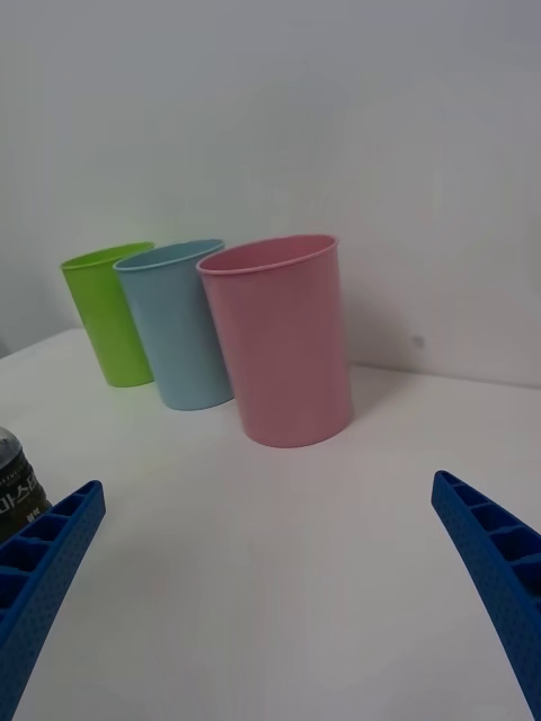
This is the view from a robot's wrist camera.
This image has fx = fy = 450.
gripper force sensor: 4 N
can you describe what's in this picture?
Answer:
three colorful bins stand in a row on a white surface by a pale wall, with blue gripper fingers at the bottom corners and a dark labelled object at the left edge.
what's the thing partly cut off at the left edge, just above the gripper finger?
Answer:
it's a dark, rounded object with a label that has korean writing on it.
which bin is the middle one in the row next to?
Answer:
the light blue bin in the middle sits between the lime green bin and the pink bin.
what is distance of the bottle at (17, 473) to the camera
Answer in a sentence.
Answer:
The bottle at (17, 473) appears at a camera distance of 15.5 inches.
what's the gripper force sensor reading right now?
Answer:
4 N
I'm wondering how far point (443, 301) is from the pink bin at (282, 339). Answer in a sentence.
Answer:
The distance of the pink bin at (282, 339) from point (443, 301) is about 9.5 inches.
